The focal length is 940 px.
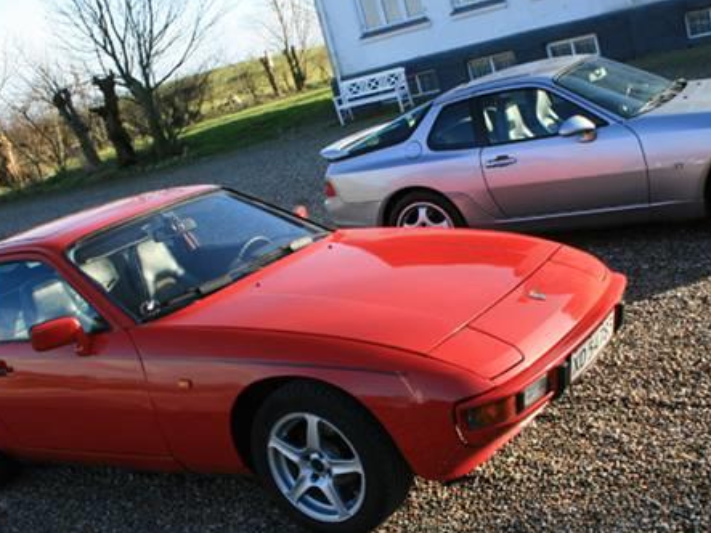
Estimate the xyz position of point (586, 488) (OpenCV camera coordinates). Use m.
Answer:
(0.98, 0.95, 3.93)

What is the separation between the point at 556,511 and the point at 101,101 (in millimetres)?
26253

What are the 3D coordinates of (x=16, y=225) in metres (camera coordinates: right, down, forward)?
(-7.61, -0.91, 21.36)

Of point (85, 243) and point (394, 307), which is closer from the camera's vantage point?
point (394, 307)

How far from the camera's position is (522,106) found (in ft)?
24.0

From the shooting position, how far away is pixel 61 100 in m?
28.0

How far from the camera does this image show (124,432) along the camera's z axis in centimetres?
454

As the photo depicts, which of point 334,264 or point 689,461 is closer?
point 689,461

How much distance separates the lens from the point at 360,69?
22.4 meters

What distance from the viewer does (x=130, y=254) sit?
15.9ft

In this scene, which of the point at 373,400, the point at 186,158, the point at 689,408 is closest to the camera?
the point at 373,400

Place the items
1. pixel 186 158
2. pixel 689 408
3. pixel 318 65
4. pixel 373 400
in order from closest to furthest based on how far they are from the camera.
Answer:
1. pixel 373 400
2. pixel 689 408
3. pixel 186 158
4. pixel 318 65

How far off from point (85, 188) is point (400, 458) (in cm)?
2340

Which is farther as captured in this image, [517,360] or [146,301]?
[146,301]

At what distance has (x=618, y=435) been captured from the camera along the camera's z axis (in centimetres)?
430

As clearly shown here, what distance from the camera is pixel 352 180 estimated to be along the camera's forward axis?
814 cm

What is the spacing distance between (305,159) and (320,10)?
20.8ft

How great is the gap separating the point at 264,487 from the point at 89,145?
2550 centimetres

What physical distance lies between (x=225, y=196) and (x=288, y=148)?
1502 centimetres

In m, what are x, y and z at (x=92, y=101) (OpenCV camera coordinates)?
(-7.91, -4.94, 28.62)

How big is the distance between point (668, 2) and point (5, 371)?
17063 mm

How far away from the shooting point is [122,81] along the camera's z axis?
83.5 ft

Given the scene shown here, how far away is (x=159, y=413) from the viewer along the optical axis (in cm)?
435
